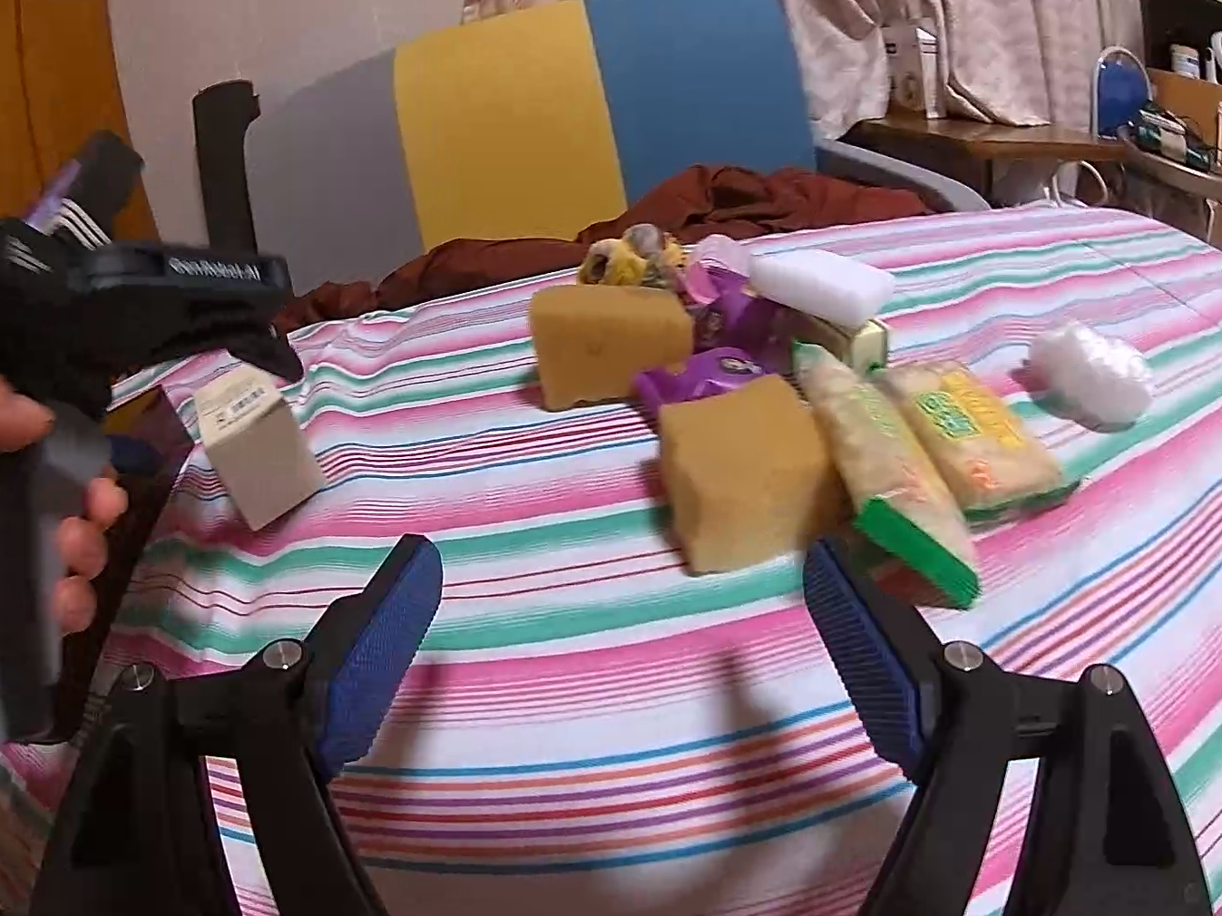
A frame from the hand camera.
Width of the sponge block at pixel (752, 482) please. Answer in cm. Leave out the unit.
5.7
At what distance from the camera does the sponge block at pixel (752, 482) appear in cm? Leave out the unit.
17.4
